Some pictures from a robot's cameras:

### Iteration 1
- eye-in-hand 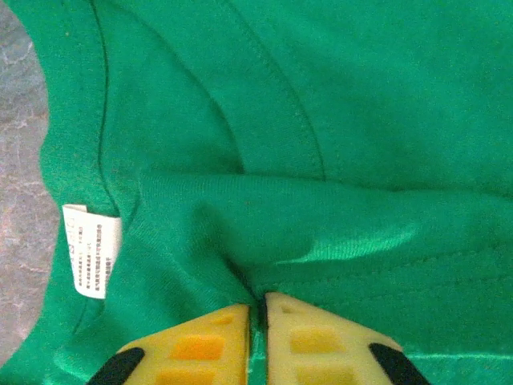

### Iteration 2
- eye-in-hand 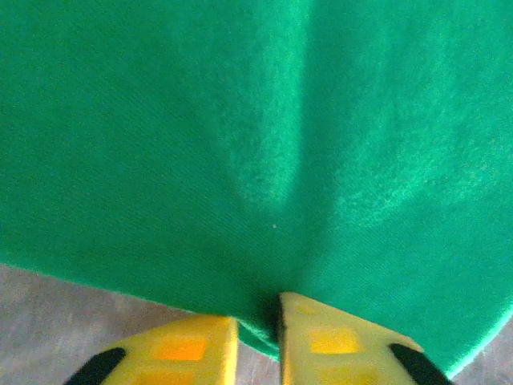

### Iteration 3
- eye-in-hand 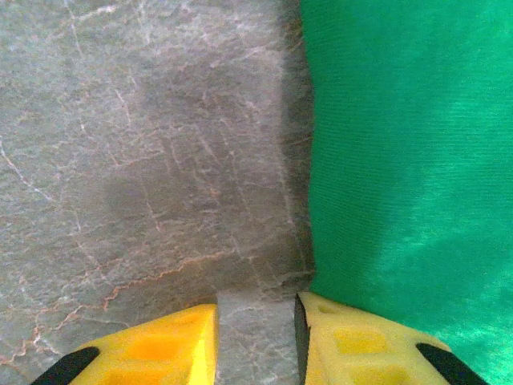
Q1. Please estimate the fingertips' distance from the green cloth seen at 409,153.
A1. 6.0 centimetres

